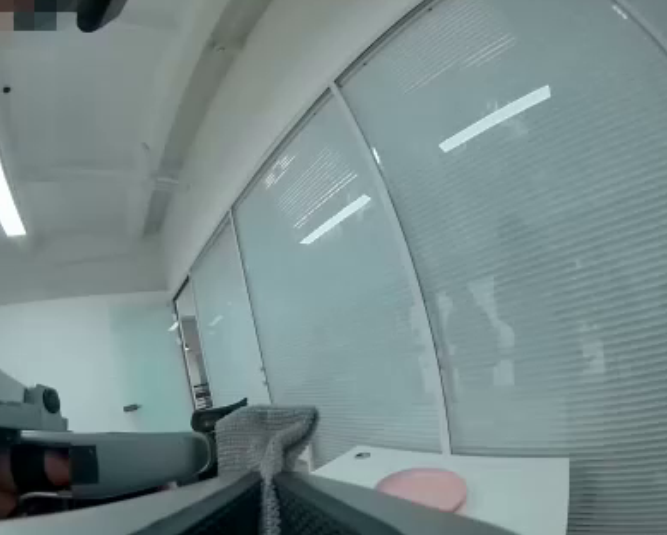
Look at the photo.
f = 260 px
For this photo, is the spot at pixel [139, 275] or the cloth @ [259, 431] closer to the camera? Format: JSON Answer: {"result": "cloth @ [259, 431]"}
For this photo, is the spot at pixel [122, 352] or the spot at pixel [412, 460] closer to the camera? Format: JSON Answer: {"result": "spot at pixel [412, 460]"}
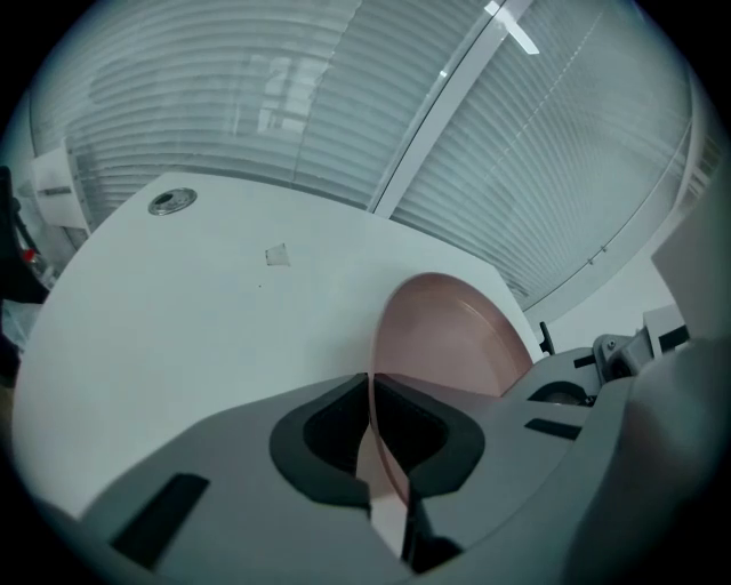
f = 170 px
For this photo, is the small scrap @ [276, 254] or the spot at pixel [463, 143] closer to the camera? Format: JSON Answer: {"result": "small scrap @ [276, 254]"}
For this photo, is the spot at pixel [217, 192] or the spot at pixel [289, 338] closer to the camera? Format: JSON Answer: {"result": "spot at pixel [289, 338]"}
